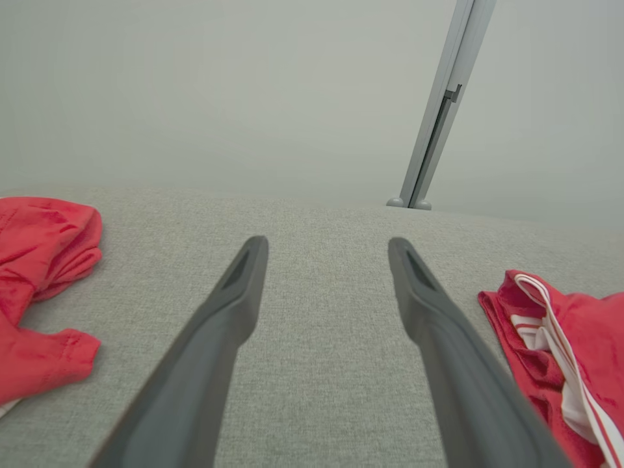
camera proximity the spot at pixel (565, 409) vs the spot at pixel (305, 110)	spot at pixel (565, 409)
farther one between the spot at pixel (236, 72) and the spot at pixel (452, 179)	spot at pixel (452, 179)
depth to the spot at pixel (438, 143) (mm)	668
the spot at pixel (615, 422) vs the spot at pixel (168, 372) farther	spot at pixel (615, 422)
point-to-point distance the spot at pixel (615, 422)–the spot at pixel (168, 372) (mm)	249
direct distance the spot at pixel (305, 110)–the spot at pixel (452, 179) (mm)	367
